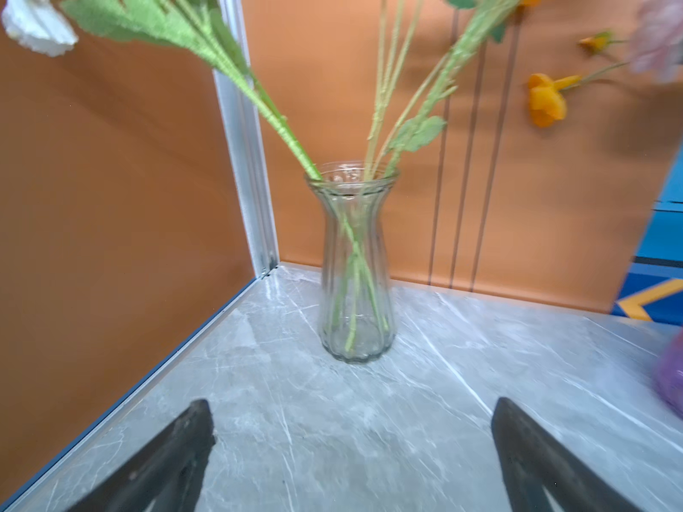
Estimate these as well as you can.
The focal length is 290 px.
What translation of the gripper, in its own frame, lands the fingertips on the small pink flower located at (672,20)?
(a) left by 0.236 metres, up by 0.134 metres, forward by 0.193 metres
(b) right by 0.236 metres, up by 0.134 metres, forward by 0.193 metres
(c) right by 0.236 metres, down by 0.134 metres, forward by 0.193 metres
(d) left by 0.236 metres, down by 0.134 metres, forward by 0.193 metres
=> (b)
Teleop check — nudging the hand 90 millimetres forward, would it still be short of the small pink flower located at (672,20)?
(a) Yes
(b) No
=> (a)
